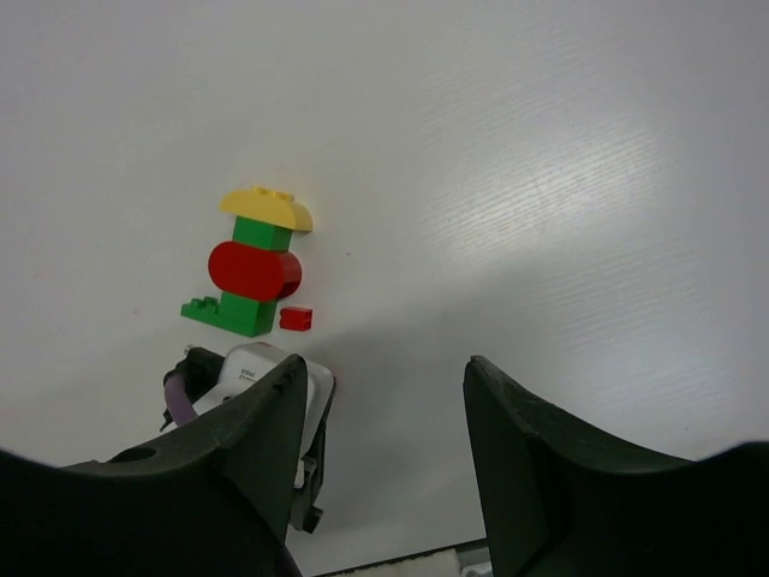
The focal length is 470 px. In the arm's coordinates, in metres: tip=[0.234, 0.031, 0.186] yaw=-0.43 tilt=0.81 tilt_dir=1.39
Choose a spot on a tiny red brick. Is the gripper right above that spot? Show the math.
Tiny red brick: pixel (294, 317)
Spot straight below the gripper: (454, 307)
Offset right in the picture ≈ -0.115 m
Offset up in the picture ≈ -0.008 m
Picture right, in the arm's axes = (cos(yaw), sin(yaw)) = (cos(-0.43), sin(-0.43)) = (0.909, -0.417)
Picture up, in the arm's axes = (-sin(yaw), cos(yaw)) = (0.417, 0.909)
Move = offset right × picture right + offset up × picture up = -0.115 × (0.909, -0.417) + (-0.008) × (0.417, 0.909) = (-0.108, 0.041) m
Target = tip + move = (0.234, 0.031) + (-0.108, 0.041) = (0.126, 0.072) m
Distance to move = √((-0.108)² + 0.041²) = 0.116 m
Lined up (within 0.02 m)? 0.116 ≥ 0.02, so no
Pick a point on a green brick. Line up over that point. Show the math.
Green brick: pixel (255, 233)
Spot straight below the gripper: (454, 307)
Offset right in the picture ≈ -0.136 m
Offset up in the picture ≈ 0.053 m
Picture right, in the arm's axes = (cos(yaw), sin(yaw)) = (cos(-0.43), sin(-0.43)) = (0.909, -0.417)
Picture up, in the arm's axes = (-sin(yaw), cos(yaw)) = (0.417, 0.909)
Move = offset right × picture right + offset up × picture up = -0.136 × (0.909, -0.417) + 0.053 × (0.417, 0.909) = (-0.102, 0.105) m
Target = tip + move = (0.234, 0.031) + (-0.102, 0.105) = (0.132, 0.136) m
Distance to move = √((-0.102)² + 0.105²) = 0.146 m
Lined up before the move (within 0.02 m)? 0.146 ≥ 0.02, so no
